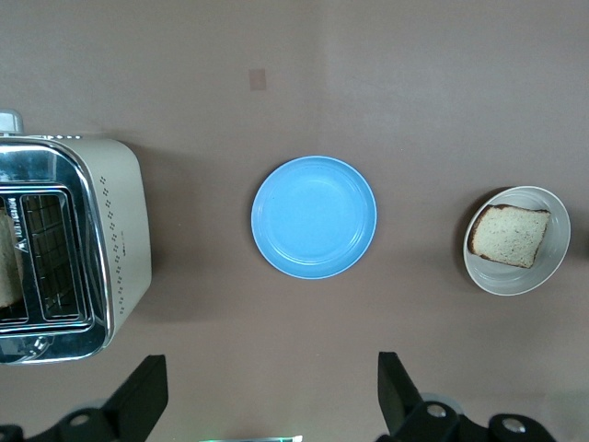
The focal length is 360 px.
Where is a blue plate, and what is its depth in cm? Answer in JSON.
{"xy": [314, 212], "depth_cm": 57.5}
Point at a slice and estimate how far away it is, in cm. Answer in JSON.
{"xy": [508, 232], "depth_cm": 61.4}
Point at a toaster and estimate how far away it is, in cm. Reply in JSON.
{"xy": [76, 253], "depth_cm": 37.8}
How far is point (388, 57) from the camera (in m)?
0.537
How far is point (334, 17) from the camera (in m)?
0.515
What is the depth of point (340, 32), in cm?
52.0
